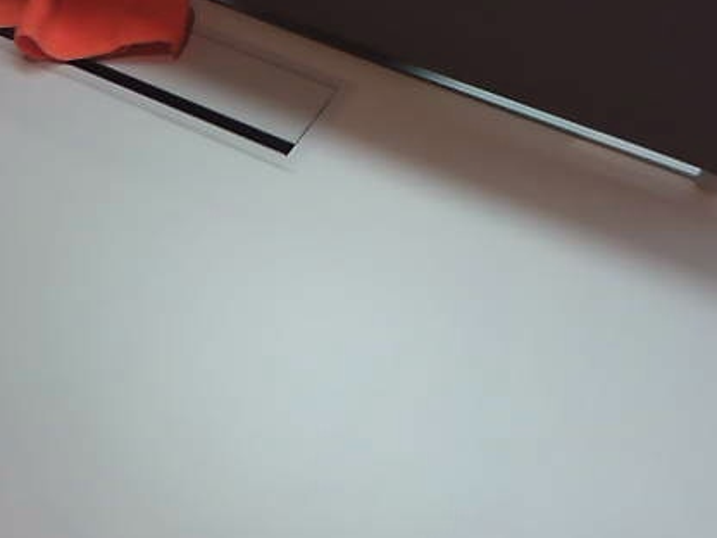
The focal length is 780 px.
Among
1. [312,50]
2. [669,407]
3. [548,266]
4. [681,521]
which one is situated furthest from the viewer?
[312,50]

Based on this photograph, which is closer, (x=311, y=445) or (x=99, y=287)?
(x=311, y=445)

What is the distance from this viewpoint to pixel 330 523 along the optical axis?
1.551ft

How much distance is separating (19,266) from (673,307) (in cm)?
47.8

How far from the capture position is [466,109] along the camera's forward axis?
694 millimetres

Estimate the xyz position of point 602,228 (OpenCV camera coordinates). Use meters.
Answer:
(0.190, -0.031, 0.624)

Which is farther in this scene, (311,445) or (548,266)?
(548,266)

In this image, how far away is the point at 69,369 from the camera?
52.0 cm

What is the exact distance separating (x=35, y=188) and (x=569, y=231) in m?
0.419

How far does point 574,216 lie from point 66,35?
0.463m

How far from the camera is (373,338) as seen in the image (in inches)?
21.70

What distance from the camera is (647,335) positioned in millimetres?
569

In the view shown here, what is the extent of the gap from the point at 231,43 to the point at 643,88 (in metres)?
0.357

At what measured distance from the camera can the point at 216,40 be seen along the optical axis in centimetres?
72.5

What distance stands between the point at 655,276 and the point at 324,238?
0.821ft

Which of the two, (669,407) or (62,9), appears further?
(62,9)

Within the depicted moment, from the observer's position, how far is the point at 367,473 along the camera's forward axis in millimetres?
493

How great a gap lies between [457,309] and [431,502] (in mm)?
147

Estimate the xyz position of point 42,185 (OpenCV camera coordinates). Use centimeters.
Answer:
(-24.9, -6.6, 61.2)

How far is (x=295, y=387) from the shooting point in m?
0.525

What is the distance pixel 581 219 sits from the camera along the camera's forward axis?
628mm

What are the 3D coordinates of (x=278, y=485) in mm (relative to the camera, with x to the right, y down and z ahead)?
(-50, 135, 484)

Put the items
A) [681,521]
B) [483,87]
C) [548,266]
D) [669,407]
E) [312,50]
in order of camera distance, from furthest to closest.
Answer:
[312,50], [483,87], [548,266], [669,407], [681,521]
